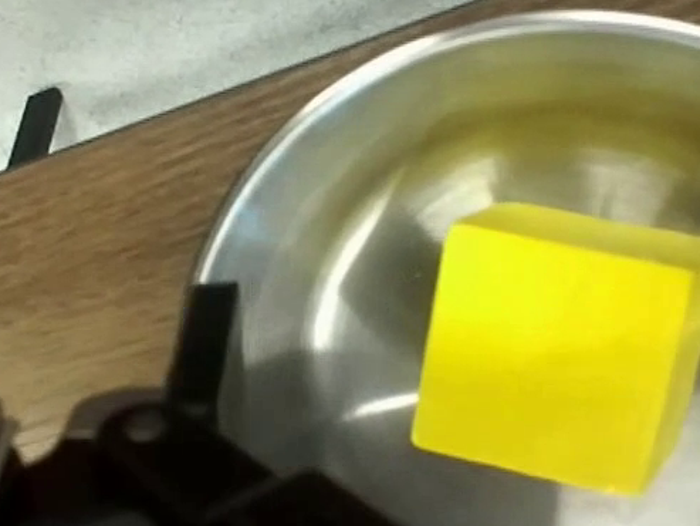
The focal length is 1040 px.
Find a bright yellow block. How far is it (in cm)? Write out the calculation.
Position in the image: (572, 309)
Edges: (542, 476), (590, 217)
Apparent size = sqrt((590 - 542)^2 + (476 - 217)^2) = 263 px
Actual size: about 4.4 cm
Distance from the camera = focal length * actual size / apparent size = 1040 * 4.4 / 263 = 17.4 cm
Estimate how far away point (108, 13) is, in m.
0.945
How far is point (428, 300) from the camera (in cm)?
20.0
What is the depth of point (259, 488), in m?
0.097
